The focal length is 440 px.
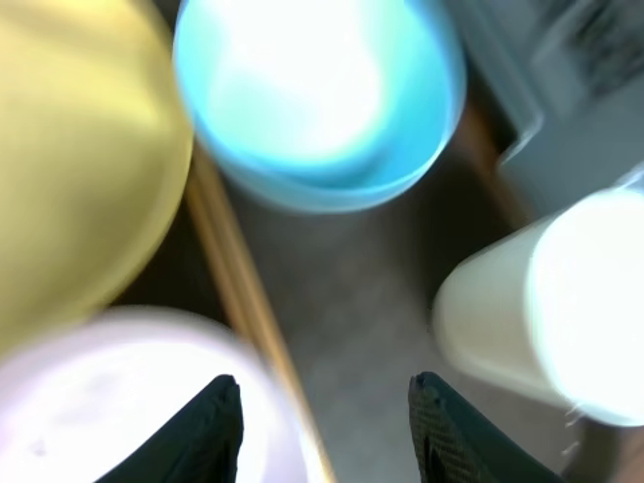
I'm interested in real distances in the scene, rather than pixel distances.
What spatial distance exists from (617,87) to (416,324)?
5.30 inches

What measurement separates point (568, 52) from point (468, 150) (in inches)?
2.86

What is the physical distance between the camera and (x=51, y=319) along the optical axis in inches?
6.66

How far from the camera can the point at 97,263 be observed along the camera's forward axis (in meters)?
0.179

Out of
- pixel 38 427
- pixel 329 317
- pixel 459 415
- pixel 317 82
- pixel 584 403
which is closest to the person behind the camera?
pixel 459 415

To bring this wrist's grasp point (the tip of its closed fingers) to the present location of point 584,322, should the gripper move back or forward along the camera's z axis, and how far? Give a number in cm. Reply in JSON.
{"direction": "forward", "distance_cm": 4.5}

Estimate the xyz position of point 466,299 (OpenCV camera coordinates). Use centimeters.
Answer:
(6.1, 2.4, 18.3)

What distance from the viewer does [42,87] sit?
19.5 cm

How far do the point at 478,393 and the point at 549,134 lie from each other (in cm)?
13.2

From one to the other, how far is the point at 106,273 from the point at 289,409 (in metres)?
0.096

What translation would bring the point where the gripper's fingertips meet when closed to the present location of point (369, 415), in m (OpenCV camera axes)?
(0.023, 0.047, 0.107)

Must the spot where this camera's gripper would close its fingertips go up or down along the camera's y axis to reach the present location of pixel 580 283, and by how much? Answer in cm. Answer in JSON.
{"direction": "up", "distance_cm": 2.0}

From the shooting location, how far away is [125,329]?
0.169 m

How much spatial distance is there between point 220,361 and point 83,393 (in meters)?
0.052

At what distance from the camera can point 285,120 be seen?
22.1cm

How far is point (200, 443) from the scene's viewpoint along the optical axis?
0.074m

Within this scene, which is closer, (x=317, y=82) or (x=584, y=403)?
(x=584, y=403)

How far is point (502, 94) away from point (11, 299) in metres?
0.243

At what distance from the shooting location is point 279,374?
0.638ft

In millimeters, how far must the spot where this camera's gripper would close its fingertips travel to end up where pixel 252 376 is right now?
100

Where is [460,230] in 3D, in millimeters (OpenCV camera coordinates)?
(75, -6, 237)

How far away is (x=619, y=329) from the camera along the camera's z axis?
5.63 inches

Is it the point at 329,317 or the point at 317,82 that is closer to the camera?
the point at 329,317

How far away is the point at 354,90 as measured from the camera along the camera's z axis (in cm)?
23.0

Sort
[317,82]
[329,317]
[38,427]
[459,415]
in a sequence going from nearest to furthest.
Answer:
[459,415]
[38,427]
[329,317]
[317,82]

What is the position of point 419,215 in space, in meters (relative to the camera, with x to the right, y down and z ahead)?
(0.052, -0.014, 0.232)

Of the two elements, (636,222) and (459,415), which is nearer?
(459,415)
